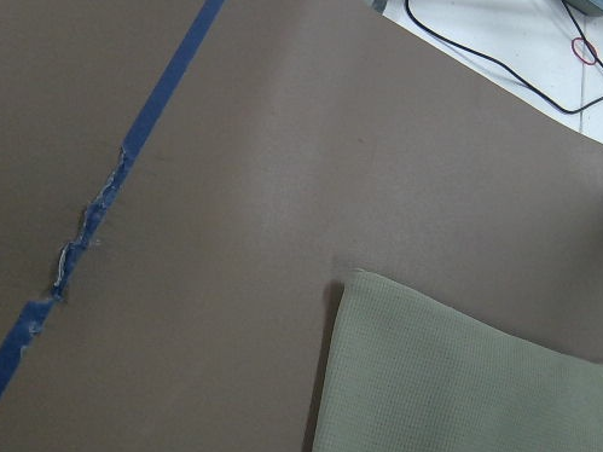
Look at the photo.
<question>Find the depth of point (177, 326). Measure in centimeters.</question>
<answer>Approximately 27.0 centimeters.</answer>
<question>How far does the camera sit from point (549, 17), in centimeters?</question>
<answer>Estimated at 70.2 centimeters.</answer>
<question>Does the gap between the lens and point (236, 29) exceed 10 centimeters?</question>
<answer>yep</answer>
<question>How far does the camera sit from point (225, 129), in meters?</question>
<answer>Roughly 0.321 meters from the viewpoint.</answer>
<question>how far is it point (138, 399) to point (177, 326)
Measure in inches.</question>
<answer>Straight line: 1.4 inches.</answer>
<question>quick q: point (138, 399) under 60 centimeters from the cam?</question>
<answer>yep</answer>
